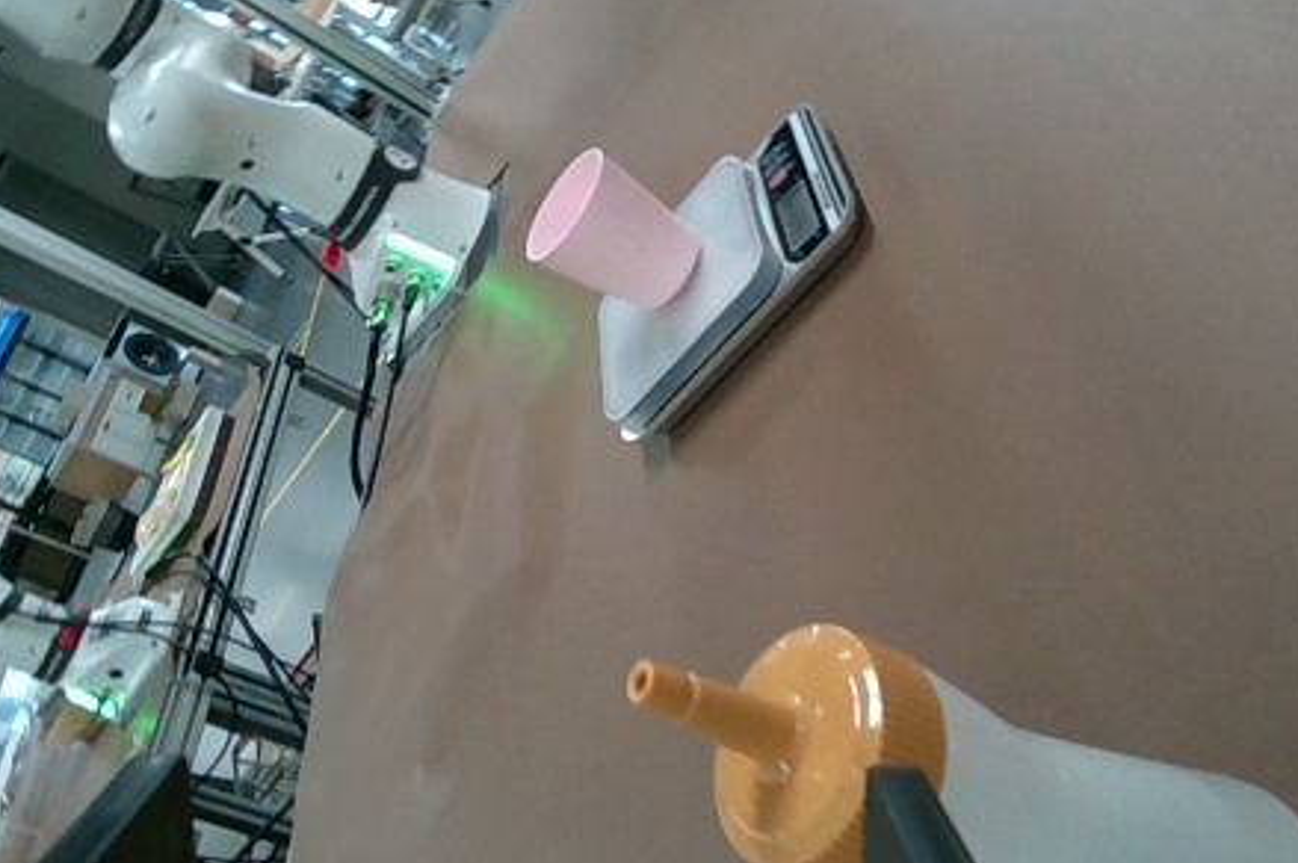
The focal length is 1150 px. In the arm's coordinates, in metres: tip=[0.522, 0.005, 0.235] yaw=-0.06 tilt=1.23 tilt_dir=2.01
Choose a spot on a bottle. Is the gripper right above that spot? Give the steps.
Bottle: at (1080, 837)
Going straight down, the gripper lands: below the picture
Error right in the picture ≈ -0.017 m
Error up in the picture ≈ 0.048 m
Picture right, in the arm's axes = (cos(yaw), sin(yaw)) = (cos(-0.06), sin(-0.06)) = (0.998, -0.060)
Picture up, in the arm's axes = (-sin(yaw), cos(yaw)) = (0.060, 0.998)
Move = error right × picture right + error up × picture up = -0.017 × (0.998, -0.060) + 0.048 × (0.060, 0.998) = (-0.014, 0.049) m
Goal = tip + move = (0.522, 0.005) + (-0.014, 0.049) = (0.508, 0.054) m
Distance to move = √((-0.014)² + 0.049²) = 0.051 m
Lined up (within 0.02 m)? 0.051 ≥ 0.02, so no
